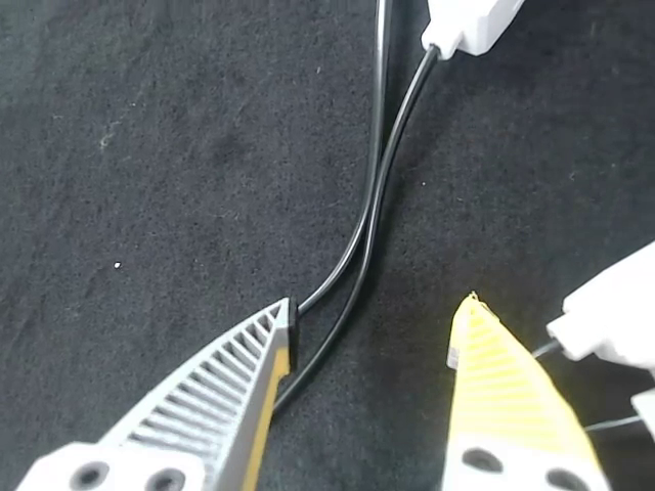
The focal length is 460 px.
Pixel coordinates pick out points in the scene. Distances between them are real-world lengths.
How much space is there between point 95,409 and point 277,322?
10.0cm

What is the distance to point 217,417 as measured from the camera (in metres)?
0.09

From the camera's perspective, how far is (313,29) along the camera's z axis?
0.16m

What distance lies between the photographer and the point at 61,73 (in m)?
0.20

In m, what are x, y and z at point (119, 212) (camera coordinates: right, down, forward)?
(-0.076, -0.010, 0.179)

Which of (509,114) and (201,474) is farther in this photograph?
(509,114)

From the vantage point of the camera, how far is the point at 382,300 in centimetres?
14.4

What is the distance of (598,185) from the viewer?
129 millimetres

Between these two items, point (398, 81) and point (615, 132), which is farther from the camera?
point (398, 81)

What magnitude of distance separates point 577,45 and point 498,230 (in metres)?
0.06

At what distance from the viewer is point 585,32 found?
136 mm

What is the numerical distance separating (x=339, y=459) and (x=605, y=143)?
0.12 m

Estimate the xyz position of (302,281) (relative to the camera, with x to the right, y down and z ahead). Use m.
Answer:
(-0.005, 0.014, 0.152)

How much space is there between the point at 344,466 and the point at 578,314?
0.262ft

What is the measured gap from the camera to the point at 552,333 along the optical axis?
4.41 inches

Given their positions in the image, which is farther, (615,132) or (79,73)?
(79,73)

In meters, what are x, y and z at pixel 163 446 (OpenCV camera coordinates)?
(-0.026, 0.035, 0.080)

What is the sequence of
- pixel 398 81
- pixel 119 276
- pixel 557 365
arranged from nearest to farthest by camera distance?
pixel 557 365 < pixel 398 81 < pixel 119 276

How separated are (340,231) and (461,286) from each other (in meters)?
0.04

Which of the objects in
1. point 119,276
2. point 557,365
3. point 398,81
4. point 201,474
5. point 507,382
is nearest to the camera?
point 201,474

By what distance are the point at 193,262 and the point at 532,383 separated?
11.5 centimetres

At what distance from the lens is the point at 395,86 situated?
0.496 feet

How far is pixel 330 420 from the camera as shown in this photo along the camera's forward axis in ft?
0.47
